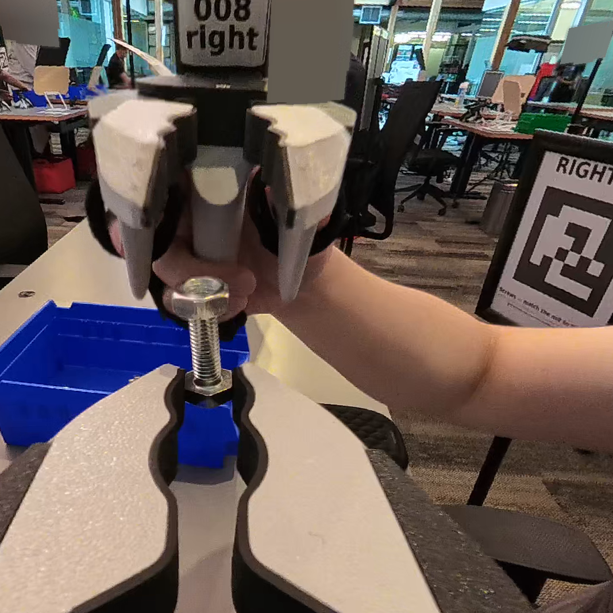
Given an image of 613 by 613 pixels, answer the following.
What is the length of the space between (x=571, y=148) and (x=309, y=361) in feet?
1.538

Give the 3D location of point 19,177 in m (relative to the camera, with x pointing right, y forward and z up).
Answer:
(-1.003, 1.537, 0.439)

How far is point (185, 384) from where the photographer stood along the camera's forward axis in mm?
124

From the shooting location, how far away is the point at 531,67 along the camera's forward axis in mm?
6036

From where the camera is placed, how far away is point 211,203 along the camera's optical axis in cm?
20.8

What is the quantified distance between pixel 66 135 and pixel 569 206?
16.538 feet

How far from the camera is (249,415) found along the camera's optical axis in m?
0.101

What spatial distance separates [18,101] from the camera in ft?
13.452

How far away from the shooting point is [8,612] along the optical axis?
49 millimetres

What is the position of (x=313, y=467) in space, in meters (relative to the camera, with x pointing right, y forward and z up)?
(0.001, 0.088, -0.032)

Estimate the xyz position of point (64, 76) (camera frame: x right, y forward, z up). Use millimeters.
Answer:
(-2190, 4179, 1980)

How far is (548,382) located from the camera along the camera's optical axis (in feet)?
1.326

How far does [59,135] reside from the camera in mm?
4822

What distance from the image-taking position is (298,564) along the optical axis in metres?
0.066
